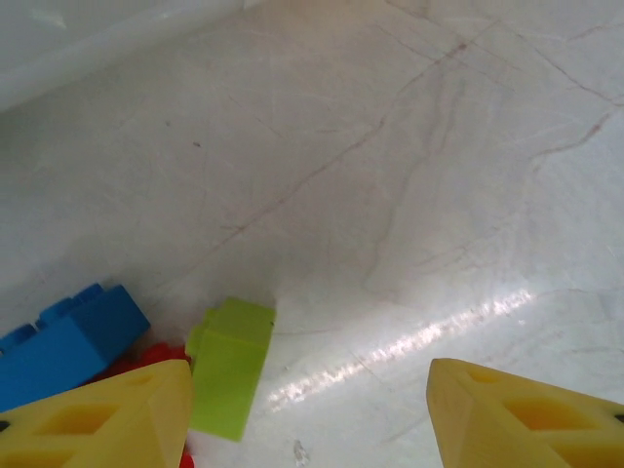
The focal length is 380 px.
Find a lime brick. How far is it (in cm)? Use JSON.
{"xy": [228, 375], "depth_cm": 11.0}
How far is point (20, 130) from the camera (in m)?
0.13
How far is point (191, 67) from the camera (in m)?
0.13
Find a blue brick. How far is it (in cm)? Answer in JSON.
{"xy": [64, 341], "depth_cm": 10.8}
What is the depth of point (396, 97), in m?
0.13
